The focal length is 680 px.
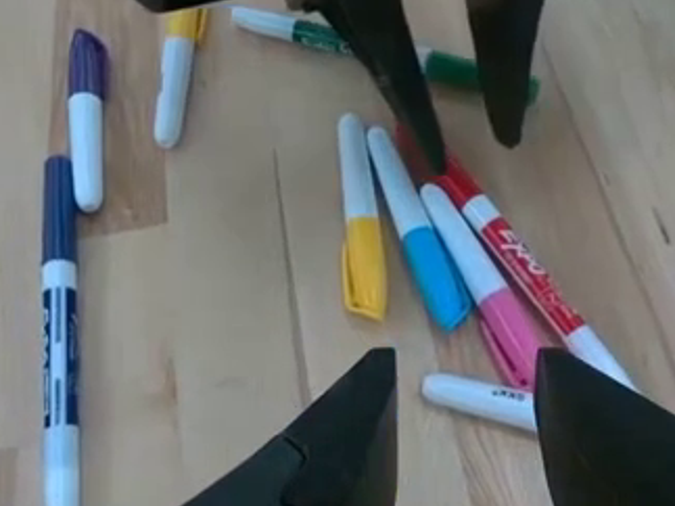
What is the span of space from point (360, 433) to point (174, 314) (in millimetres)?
180

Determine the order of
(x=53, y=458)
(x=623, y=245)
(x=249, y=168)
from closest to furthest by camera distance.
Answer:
(x=53, y=458), (x=623, y=245), (x=249, y=168)

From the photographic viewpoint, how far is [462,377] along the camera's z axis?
0.730ft

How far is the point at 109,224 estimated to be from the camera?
0.869 feet

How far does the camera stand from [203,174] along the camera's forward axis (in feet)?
0.891

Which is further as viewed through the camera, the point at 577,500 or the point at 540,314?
the point at 540,314

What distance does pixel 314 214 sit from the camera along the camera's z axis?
25.8cm

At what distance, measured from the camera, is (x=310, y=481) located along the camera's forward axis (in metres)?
0.065

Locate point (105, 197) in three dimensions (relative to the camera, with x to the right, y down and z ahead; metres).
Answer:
(-0.088, -0.021, 0.270)

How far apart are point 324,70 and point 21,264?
141 millimetres

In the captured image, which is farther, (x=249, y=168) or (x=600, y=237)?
(x=249, y=168)

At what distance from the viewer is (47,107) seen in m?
0.294

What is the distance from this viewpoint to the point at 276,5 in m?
0.311

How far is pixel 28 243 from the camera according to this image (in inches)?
10.40

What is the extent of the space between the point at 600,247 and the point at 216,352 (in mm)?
142

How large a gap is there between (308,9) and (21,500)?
18.0 centimetres

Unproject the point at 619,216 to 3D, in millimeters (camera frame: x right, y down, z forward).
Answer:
(106, -14, 246)

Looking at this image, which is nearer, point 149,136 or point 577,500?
point 577,500

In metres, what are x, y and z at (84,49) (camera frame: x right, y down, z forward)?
(-0.105, -0.085, 0.294)

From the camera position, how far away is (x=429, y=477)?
210mm

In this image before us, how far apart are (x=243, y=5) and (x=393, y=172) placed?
0.120m

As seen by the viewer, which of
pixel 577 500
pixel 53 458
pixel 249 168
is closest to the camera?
pixel 577 500

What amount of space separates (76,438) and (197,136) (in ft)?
0.404
